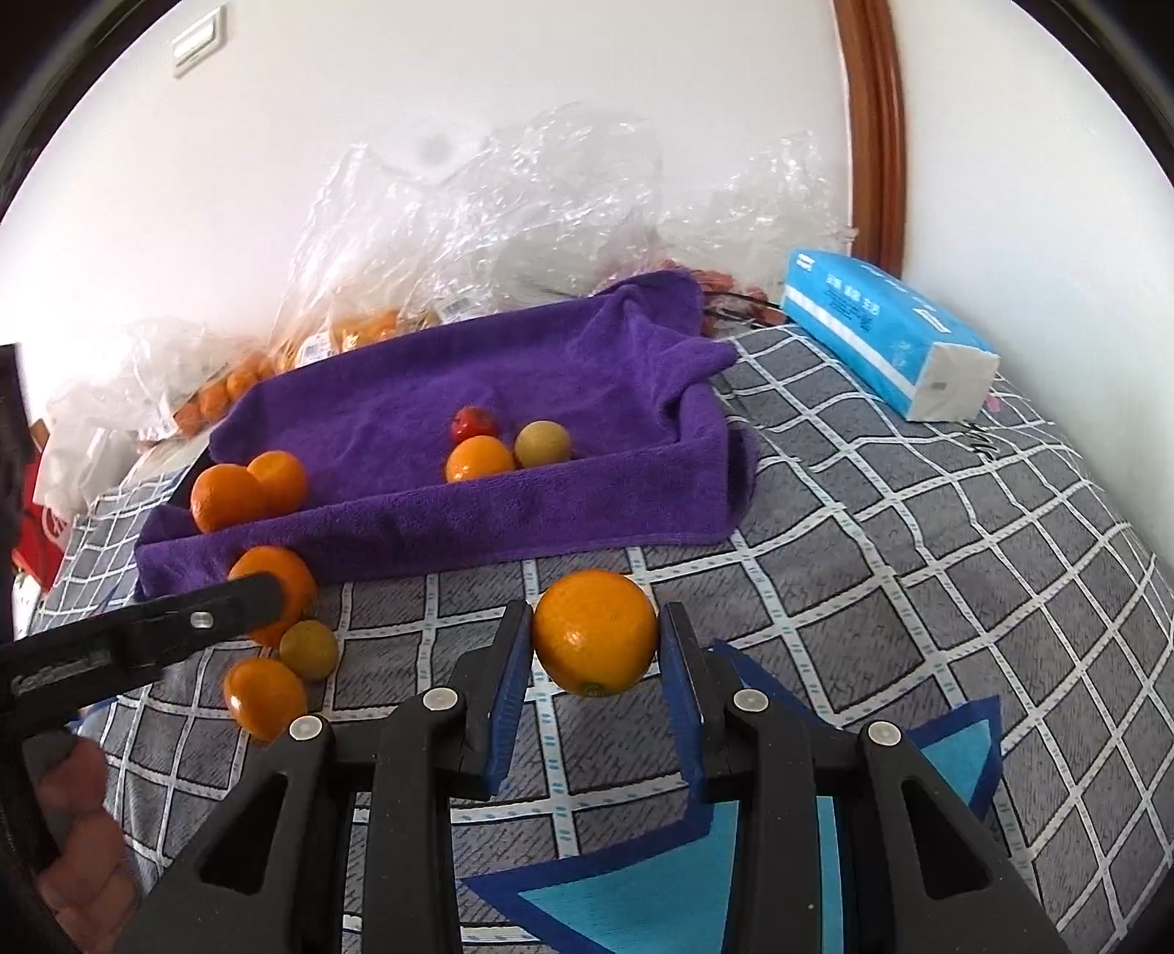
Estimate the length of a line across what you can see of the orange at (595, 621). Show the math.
Real size: about 3.3 cm
Edges: (595, 569), (595, 696)
Apparent size = 696 - 569 = 127 px
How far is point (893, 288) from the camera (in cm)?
22.6
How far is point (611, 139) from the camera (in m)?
0.23
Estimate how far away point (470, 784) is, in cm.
6.4
